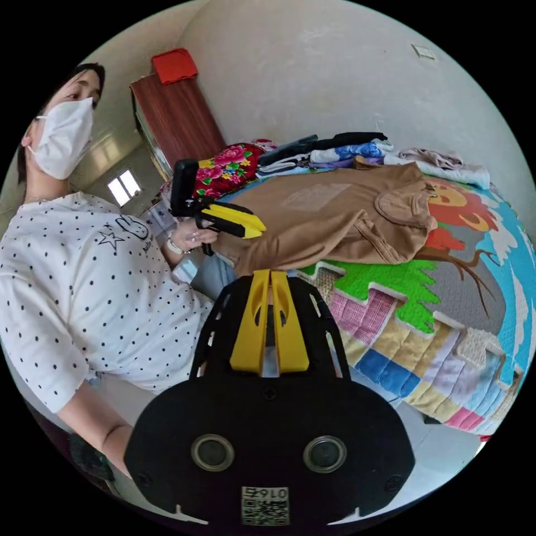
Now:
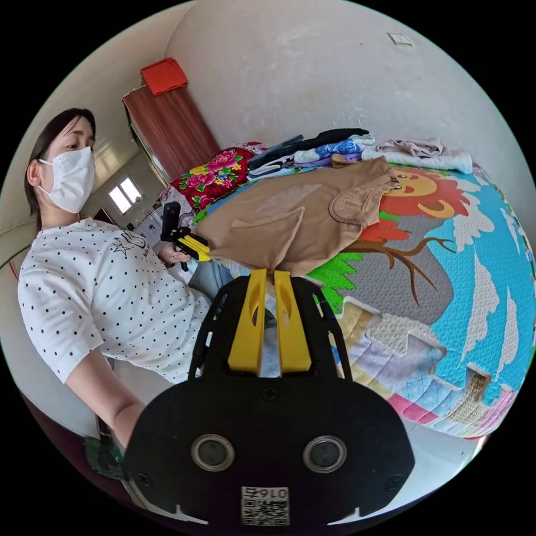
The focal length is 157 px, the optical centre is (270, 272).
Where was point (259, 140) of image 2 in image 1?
[269, 138]
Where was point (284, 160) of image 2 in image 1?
[299, 158]
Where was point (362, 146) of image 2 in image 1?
[383, 151]
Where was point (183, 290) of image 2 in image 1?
[187, 294]
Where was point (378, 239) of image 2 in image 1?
[442, 248]
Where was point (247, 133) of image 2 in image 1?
[256, 130]
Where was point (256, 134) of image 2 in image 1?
[266, 132]
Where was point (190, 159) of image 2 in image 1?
[194, 153]
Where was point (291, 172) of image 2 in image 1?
[306, 172]
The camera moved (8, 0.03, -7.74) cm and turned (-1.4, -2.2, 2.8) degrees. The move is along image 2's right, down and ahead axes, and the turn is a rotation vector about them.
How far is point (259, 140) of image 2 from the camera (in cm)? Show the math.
Match in image 1: (269, 138)
Lens distortion: too large to triangulate
Depth ≈ 115.9 cm
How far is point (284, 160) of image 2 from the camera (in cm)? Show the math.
Match in image 1: (299, 158)
Lens distortion: too large to triangulate
Depth ≈ 81.1 cm
